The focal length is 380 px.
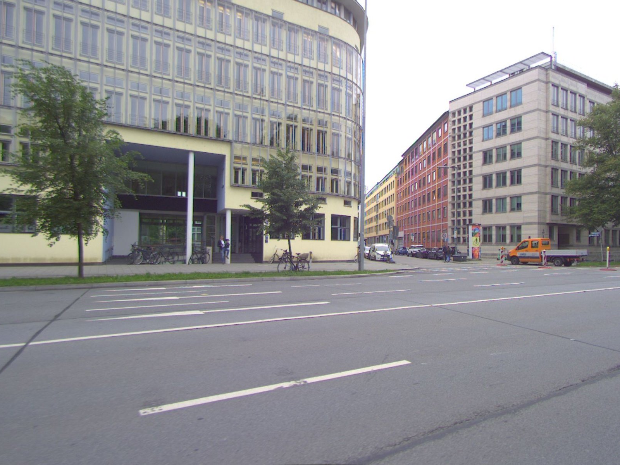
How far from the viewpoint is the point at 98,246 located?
21.9 metres

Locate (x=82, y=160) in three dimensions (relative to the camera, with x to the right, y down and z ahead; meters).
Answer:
(-7.57, -2.31, 13.00)

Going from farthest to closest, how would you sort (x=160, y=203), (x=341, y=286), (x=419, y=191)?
(x=419, y=191)
(x=160, y=203)
(x=341, y=286)

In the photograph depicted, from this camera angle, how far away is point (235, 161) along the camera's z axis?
25666 mm

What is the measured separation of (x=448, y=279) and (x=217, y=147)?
1702 cm

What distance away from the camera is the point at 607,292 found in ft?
35.4

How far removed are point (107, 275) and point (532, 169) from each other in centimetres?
4399

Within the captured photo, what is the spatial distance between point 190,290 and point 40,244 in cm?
1473

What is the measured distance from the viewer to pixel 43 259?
67.8ft

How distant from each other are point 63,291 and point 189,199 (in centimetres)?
1493

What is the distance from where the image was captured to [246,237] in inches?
1183

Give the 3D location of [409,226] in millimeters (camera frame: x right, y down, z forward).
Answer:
(19396, -1127, 74102)

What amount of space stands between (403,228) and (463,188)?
1025 inches

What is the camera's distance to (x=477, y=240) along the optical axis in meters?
41.8

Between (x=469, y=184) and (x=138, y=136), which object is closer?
(x=138, y=136)

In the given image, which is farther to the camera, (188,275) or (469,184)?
(469,184)

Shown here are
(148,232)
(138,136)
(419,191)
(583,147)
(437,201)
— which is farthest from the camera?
(419,191)

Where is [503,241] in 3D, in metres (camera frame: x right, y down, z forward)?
(23.37, 1.09, 45.30)

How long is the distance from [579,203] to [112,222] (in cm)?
4235

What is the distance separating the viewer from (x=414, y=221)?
70592mm

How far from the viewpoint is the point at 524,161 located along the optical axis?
142 ft

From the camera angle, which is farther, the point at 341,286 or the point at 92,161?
the point at 92,161

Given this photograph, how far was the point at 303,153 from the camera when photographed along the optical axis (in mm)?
28091
